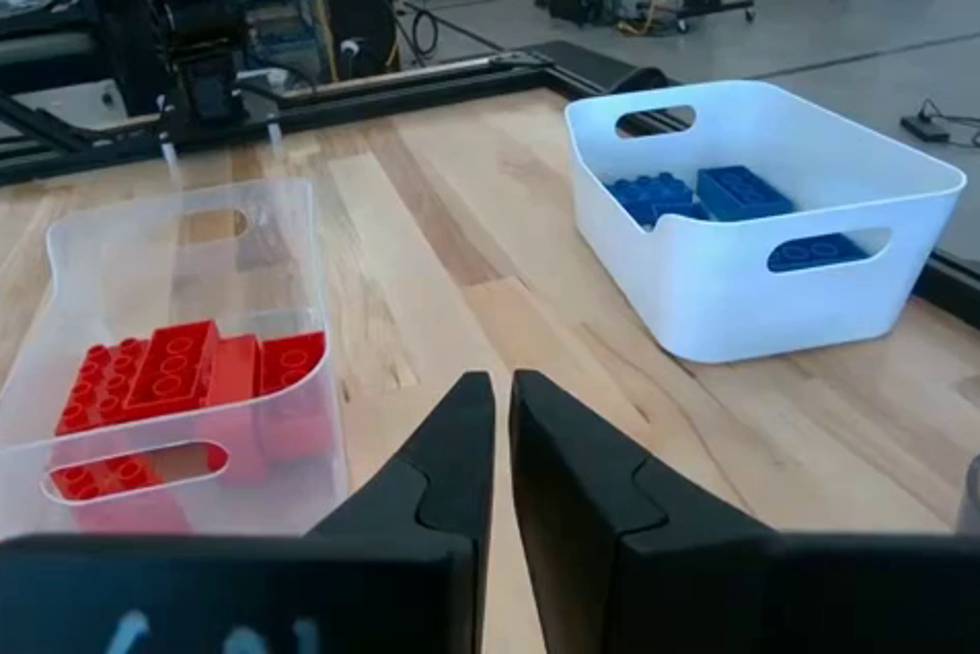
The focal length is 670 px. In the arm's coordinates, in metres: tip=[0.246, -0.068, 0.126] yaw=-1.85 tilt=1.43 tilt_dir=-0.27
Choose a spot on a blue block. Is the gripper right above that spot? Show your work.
Blue block: at (738, 194)
Going straight down, the gripper lands: below the picture
Gap right in the picture ≈ 0.170 m
Gap up in the picture ≈ 0.305 m
Picture right, in the arm's axes = (cos(yaw), sin(yaw)) = (cos(-1.85), sin(-1.85)) = (-0.276, -0.961)
Picture up, in the arm's axes = (-sin(yaw), cos(yaw)) = (0.961, -0.276)
Move = gap right * picture right + gap up * picture up = 0.170 * (-0.276, -0.961) + 0.305 * (0.961, -0.276) = (0.246, -0.248) m
New position = tip + move = (0.246, -0.068) + (0.246, -0.248) = (0.492, -0.316) m
Distance to move = sqrt(0.246^2 + (-0.248)^2) = 0.349 m
Lined up (within 0.02 m)? 0.349 >= 0.02, so no
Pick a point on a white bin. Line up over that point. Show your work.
White bin: at (724, 311)
Going straight down, the gripper lands: below the picture
Gap right in the picture ≈ 0.113 m
Gap up in the picture ≈ 0.177 m
Picture right, in the arm's axes = (cos(yaw), sin(yaw)) = (cos(-1.85), sin(-1.85)) = (-0.276, -0.961)
Picture up, in the arm's axes = (-sin(yaw), cos(yaw)) = (0.961, -0.276)
Move = gap right * picture right + gap up * picture up = 0.113 * (-0.276, -0.961) + 0.177 * (0.961, -0.276) = (0.139, -0.157) m
New position = tip + move = (0.246, -0.068) + (0.139, -0.157) = (0.385, -0.225) m
Distance to move = sqrt(0.139^2 + (-0.157)^2) = 0.210 m
Lined up to begin with (within 0.02 m)? 0.210 >= 0.02, so no
